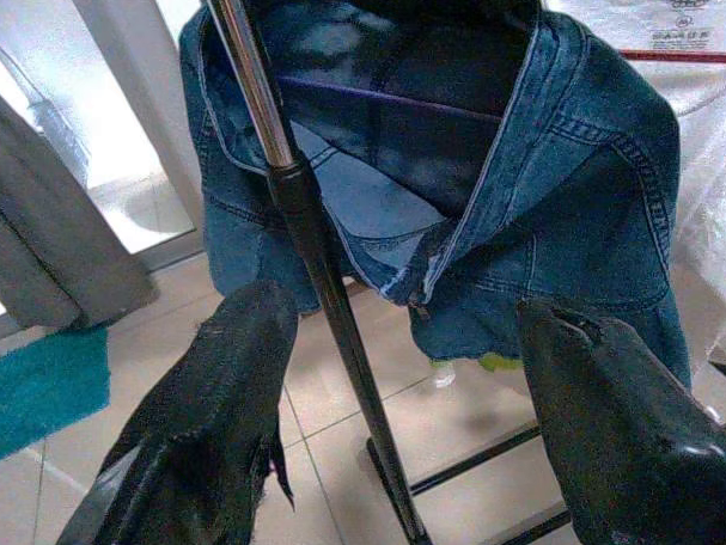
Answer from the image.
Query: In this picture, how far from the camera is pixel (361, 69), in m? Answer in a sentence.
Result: The estimated depth of pixel (361, 69) from the camera is 0.31 m.
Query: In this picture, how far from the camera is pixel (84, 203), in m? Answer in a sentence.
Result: The estimated depth of pixel (84, 203) from the camera is 1.06 m.
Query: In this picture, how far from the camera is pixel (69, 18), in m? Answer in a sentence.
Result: The estimated depth of pixel (69, 18) from the camera is 1.00 m.
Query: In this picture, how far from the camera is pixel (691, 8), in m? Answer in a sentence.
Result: The estimated depth of pixel (691, 8) from the camera is 0.32 m.
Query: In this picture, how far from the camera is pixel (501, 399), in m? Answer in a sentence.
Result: The estimated depth of pixel (501, 399) from the camera is 0.93 m.
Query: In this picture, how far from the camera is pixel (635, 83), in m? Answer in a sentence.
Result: The estimated depth of pixel (635, 83) from the camera is 0.23 m.
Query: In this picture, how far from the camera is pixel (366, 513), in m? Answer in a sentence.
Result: Measured from the camera, pixel (366, 513) is 0.84 m away.
